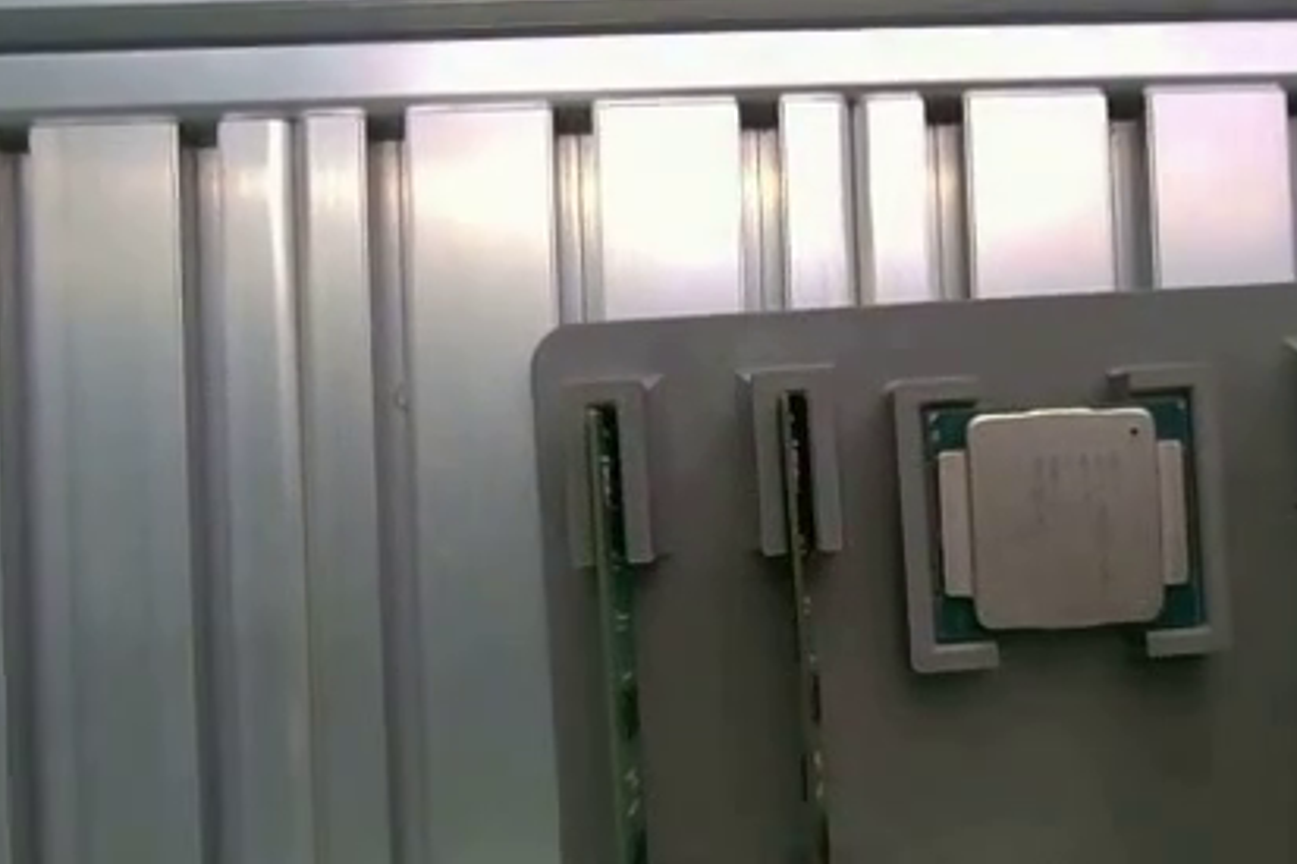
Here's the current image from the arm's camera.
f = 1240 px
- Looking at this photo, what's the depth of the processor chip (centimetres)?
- 24.4 cm
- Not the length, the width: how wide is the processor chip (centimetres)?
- 3.8 cm
